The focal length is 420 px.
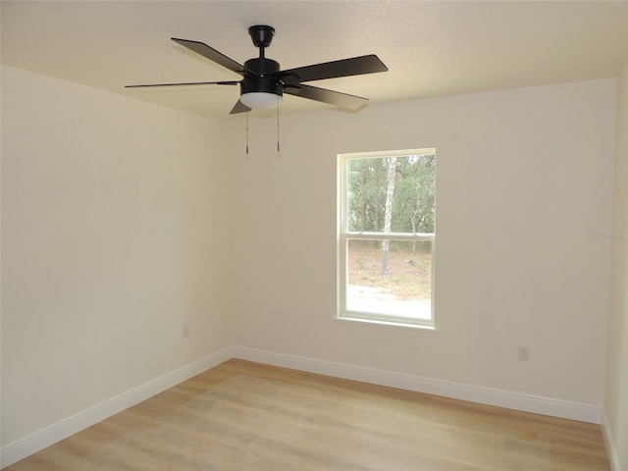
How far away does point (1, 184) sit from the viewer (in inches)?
100

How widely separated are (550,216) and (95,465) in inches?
138

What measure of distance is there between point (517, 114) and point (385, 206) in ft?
4.17

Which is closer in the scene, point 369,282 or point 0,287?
point 0,287

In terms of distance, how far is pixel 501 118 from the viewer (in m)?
3.24

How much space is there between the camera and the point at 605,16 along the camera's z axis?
75.7 inches

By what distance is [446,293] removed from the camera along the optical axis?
138 inches

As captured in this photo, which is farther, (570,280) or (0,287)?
(570,280)

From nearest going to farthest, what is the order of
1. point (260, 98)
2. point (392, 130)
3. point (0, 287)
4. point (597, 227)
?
point (260, 98), point (0, 287), point (597, 227), point (392, 130)

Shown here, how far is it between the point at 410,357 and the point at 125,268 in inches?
97.6

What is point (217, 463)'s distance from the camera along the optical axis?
104 inches

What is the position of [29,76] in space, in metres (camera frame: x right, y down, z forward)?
(-1.79, -1.00, 2.67)

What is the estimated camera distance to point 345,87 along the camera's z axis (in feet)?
10.1

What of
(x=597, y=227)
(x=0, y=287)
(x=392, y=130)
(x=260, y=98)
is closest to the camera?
(x=260, y=98)

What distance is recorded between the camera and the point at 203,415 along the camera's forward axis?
3.24 metres

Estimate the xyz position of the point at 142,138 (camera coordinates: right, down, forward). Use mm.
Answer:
(-1396, -788, 3459)

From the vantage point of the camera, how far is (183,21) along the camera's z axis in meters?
1.99

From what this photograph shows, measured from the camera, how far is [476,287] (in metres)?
3.39

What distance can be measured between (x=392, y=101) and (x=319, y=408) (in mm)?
2586

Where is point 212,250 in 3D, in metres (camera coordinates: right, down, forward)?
(-1.02, 0.15, 4.25)

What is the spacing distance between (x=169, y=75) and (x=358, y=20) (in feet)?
4.64

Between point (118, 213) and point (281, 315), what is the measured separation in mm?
1816

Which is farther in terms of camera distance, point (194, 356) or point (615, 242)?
point (194, 356)
